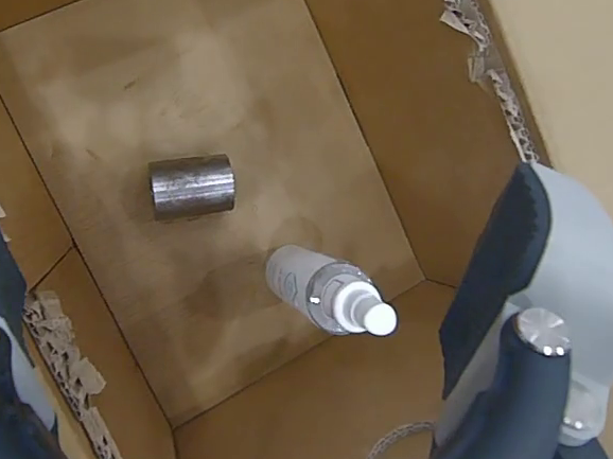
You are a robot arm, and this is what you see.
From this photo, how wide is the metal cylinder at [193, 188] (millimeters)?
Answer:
52 mm
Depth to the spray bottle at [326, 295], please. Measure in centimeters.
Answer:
26 cm
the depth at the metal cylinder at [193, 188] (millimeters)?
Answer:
317 mm
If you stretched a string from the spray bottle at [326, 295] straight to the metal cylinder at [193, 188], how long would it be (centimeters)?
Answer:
11 cm
